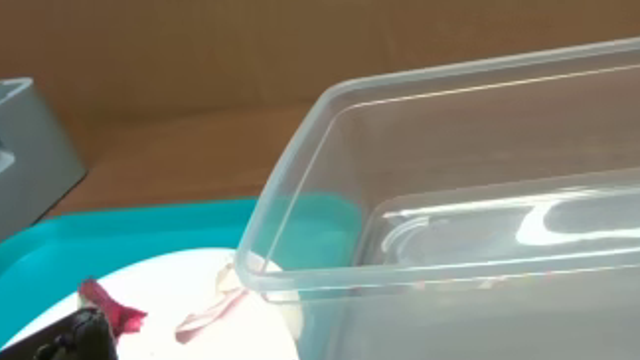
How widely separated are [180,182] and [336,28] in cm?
20.5

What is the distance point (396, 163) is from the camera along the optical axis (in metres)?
0.421

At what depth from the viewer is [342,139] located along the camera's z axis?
40.0cm

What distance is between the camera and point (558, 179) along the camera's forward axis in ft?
1.332

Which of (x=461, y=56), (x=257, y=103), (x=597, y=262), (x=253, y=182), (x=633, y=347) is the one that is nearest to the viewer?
(x=597, y=262)

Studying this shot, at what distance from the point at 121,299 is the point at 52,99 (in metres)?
0.422

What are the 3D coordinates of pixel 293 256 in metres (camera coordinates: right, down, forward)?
(-0.011, 0.036, 0.318)

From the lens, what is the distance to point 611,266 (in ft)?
0.701

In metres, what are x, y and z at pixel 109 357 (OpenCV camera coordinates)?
(-0.031, 0.026, 0.104)

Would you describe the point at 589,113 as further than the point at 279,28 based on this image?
No

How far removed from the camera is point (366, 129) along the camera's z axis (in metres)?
0.409

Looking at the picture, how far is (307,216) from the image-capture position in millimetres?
342

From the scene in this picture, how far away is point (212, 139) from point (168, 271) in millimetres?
246

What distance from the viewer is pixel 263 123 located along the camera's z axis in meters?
0.663

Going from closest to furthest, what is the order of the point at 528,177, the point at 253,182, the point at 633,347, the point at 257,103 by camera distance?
1. the point at 633,347
2. the point at 528,177
3. the point at 253,182
4. the point at 257,103

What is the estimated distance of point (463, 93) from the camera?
0.384 metres

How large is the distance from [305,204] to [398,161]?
0.337 ft

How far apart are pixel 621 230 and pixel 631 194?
0.036 metres

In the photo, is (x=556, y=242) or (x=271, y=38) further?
(x=271, y=38)

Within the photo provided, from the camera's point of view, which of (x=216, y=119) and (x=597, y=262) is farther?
(x=216, y=119)

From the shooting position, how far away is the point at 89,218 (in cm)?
55.0

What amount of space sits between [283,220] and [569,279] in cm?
13.9

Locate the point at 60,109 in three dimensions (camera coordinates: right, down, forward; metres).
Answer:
(-0.293, -0.083, 0.782)
